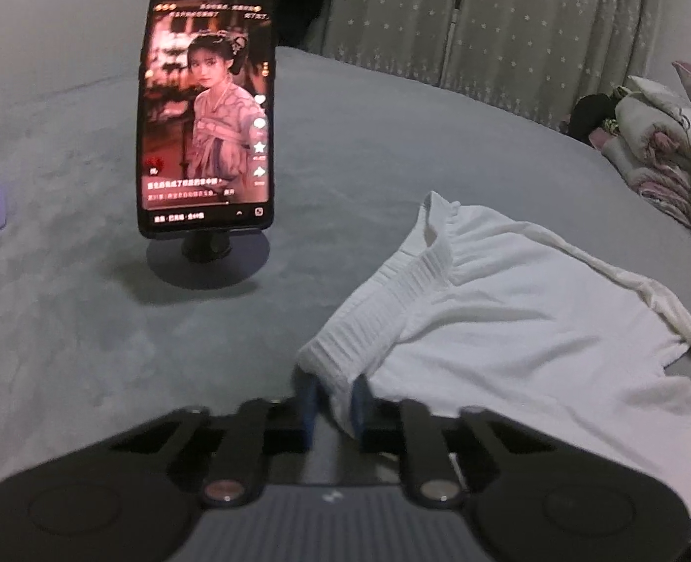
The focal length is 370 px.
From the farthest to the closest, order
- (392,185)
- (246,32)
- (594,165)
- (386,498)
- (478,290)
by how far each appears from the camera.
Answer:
(594,165) → (392,185) → (478,290) → (246,32) → (386,498)

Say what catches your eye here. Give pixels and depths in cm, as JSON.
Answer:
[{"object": "phone", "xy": [208, 106], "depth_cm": 16.8}, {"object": "elastic waistband", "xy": [414, 273], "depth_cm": 21.6}, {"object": "starred curtain", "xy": [483, 22], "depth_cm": 175.0}]

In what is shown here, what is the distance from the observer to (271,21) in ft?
0.56

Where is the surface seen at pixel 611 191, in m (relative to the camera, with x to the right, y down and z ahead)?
(0.610, -0.210, 0.663)

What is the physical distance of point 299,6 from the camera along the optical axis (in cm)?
181.0

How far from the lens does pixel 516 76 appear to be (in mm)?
1880

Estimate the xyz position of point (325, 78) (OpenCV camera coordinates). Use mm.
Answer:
(-48, -539, 873)

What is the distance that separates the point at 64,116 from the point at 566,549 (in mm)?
733

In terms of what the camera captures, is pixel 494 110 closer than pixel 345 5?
Yes

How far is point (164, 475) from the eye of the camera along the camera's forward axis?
58mm

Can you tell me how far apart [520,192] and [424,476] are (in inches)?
18.35

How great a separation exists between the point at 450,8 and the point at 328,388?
8.153ft

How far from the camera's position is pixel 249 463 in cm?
6.7

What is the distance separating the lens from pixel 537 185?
1.622 feet

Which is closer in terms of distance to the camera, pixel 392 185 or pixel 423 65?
pixel 392 185

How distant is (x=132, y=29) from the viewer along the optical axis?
1072 millimetres

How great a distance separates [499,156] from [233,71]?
21.13 inches

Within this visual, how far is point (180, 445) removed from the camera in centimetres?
7.0
